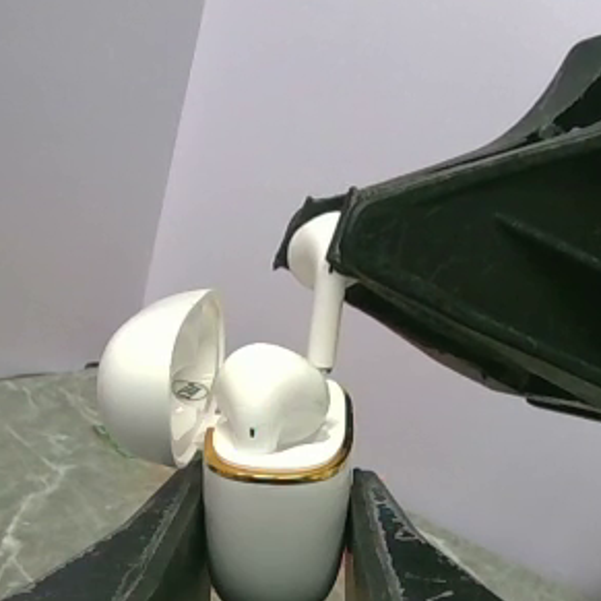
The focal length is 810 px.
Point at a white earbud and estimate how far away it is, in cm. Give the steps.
Location: (308, 248)
Edges: (309, 222), (335, 358)
Span in the image = √((335 - 309)² + (358 - 222)²) = 138 px
True span ≈ 2.7 cm
Distance from the camera = focal length × true span / span in the image = 810 × 2.7 / 138 = 15.8 cm
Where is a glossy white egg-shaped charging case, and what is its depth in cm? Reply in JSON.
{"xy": [275, 507], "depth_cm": 11.4}
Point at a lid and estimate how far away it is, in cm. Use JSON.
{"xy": [162, 360], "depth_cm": 13.1}
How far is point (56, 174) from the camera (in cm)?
88.6
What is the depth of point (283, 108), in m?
0.912
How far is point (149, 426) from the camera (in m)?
0.128
